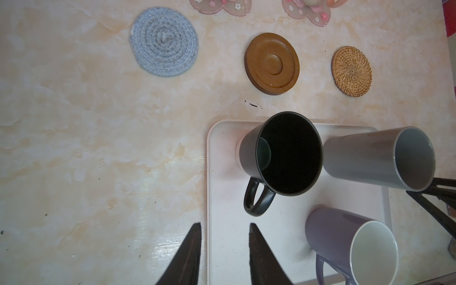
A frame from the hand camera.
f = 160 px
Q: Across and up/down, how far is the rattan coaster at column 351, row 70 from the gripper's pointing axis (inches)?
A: Shift 11.1 in right and 2.3 in up.
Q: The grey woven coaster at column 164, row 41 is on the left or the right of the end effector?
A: Hmm, left.
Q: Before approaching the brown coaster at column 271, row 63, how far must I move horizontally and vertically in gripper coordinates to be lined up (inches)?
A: Move 3.6 in right and 2.9 in up.
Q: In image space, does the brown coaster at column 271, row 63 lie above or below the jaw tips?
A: In the image, the brown coaster at column 271, row 63 is above the jaw tips.
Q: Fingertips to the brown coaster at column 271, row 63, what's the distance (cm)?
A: That's about 29.2 cm.
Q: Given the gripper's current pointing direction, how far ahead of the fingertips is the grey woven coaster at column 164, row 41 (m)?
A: The grey woven coaster at column 164, row 41: 0.235 m.
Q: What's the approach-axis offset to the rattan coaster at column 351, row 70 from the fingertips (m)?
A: That'd be 0.310 m.
